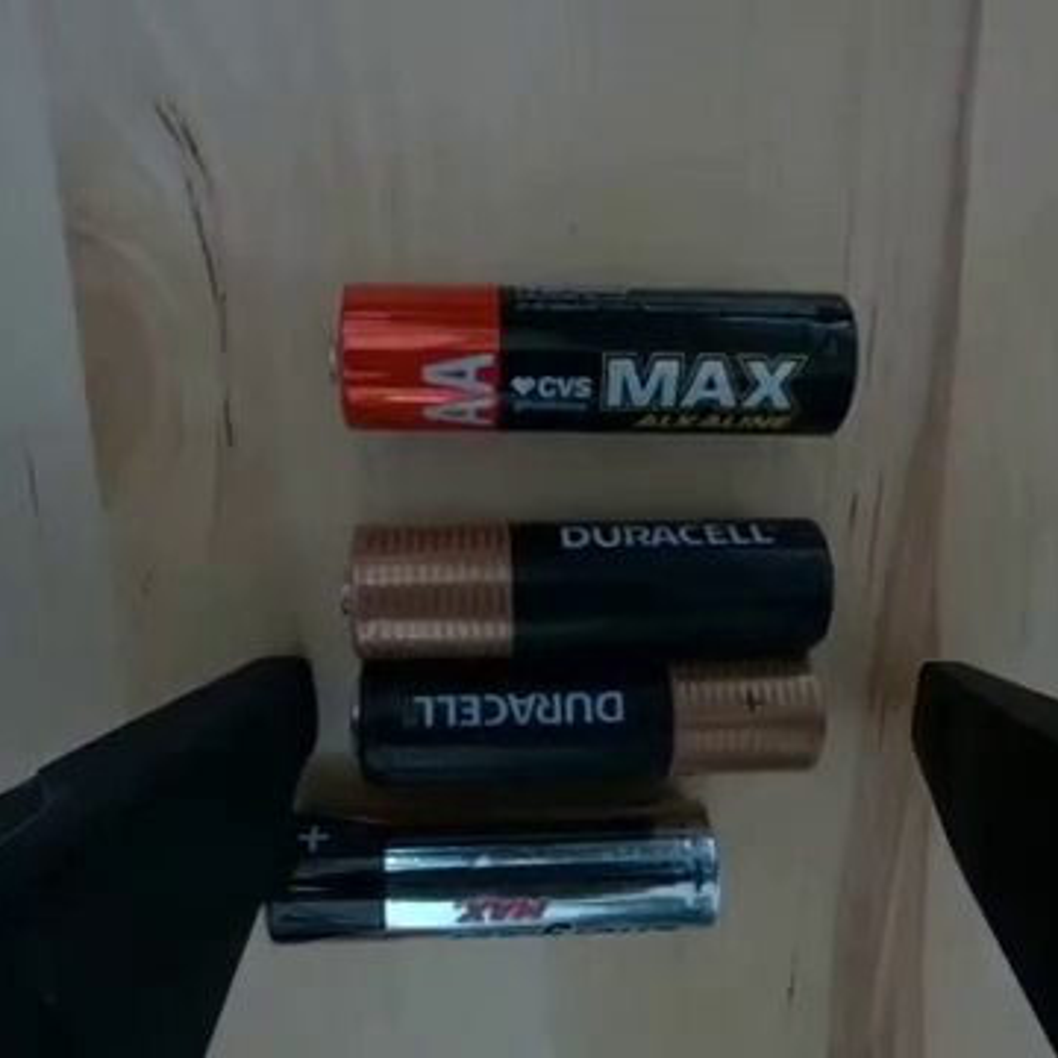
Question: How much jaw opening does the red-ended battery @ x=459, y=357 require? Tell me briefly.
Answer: About 1.3 cm across.

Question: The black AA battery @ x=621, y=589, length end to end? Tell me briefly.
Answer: About 4.9 cm.

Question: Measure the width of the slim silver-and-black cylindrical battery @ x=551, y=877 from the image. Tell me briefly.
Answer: Best guess: 1.2 cm.

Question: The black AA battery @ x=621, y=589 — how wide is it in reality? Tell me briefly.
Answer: 1.3 cm or so.

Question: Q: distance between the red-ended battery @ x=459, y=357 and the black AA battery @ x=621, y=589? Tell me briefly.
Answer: Estimated: 2.8 cm.

